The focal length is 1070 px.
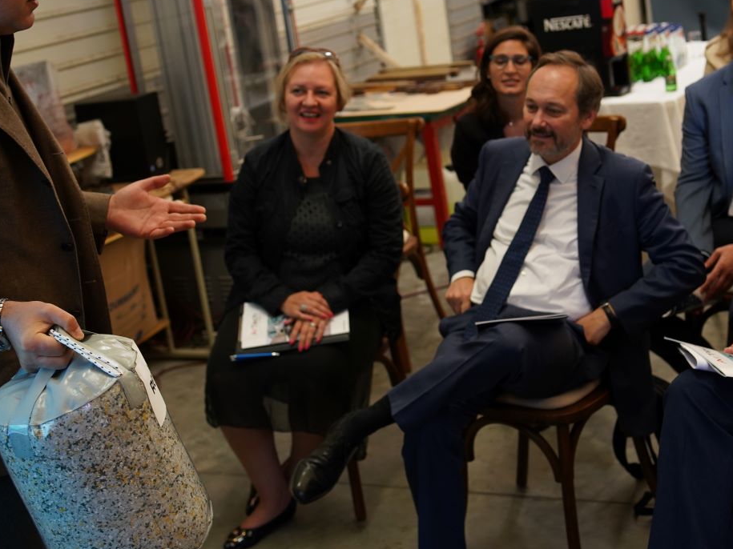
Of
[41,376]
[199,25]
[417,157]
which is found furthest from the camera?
[417,157]

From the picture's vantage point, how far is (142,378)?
1.83m

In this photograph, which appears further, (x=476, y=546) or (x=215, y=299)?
(x=215, y=299)

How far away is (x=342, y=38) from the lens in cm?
701

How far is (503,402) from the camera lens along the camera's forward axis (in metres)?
2.85

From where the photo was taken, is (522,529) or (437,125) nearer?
(522,529)

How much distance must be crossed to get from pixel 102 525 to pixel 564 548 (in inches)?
64.6

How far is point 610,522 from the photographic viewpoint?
3.13m

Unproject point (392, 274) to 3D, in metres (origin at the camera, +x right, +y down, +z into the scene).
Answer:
(0.09, 0.00, 3.55)

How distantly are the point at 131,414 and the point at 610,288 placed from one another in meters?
1.55

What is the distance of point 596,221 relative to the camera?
2903 millimetres

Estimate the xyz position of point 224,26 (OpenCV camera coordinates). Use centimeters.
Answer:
(-64, -113, 489)

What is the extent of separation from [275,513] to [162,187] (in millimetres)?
1460

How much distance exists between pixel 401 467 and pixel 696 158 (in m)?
1.45

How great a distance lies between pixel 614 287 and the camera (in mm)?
2912

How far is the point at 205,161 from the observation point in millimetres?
5055

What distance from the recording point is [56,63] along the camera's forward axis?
4830 millimetres

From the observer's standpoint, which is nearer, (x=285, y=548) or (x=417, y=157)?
(x=285, y=548)

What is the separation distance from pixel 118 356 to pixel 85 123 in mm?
3099

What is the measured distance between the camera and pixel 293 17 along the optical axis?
6.31 metres

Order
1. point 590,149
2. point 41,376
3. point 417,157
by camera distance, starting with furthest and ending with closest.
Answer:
point 417,157
point 590,149
point 41,376

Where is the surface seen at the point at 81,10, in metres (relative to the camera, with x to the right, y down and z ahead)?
(-1.31, -1.21, 4.97)

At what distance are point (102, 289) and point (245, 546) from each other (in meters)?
1.43
